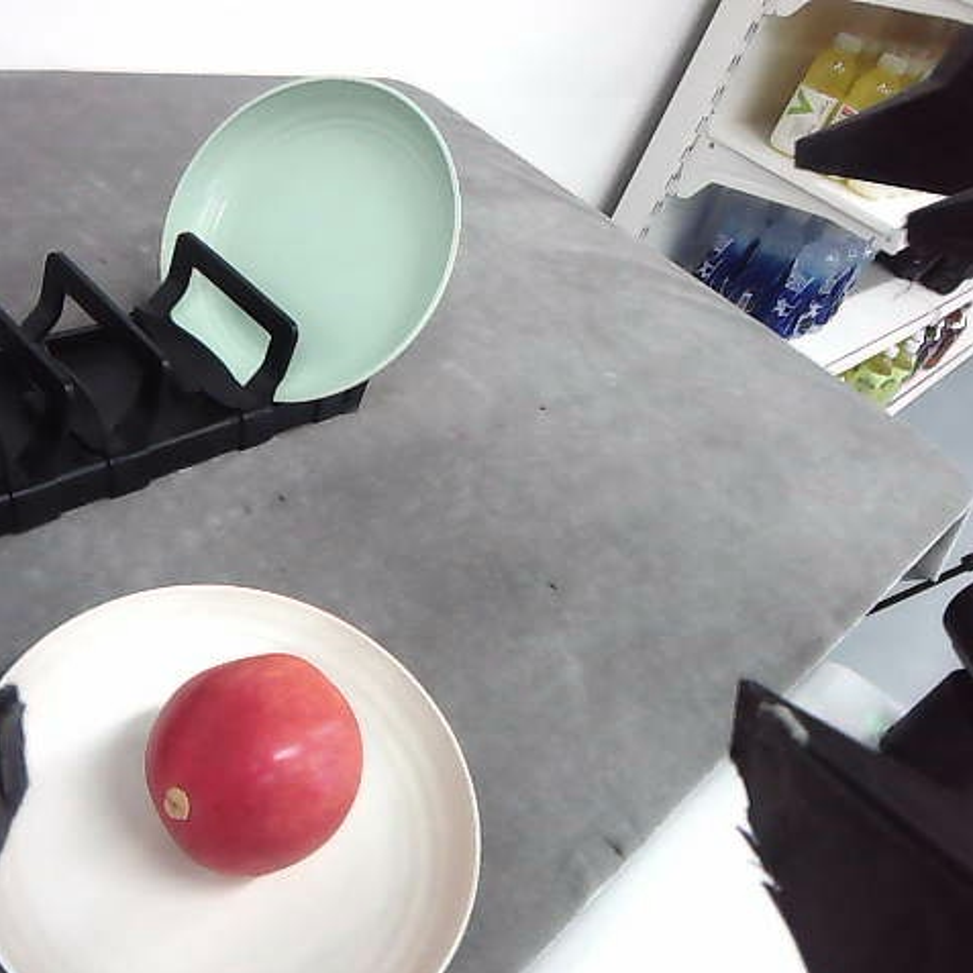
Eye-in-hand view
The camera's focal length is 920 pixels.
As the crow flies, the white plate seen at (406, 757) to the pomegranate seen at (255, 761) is 11.8 cm.
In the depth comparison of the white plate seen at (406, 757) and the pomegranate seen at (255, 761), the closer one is the pomegranate.
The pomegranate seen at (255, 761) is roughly 7.6 cm across.
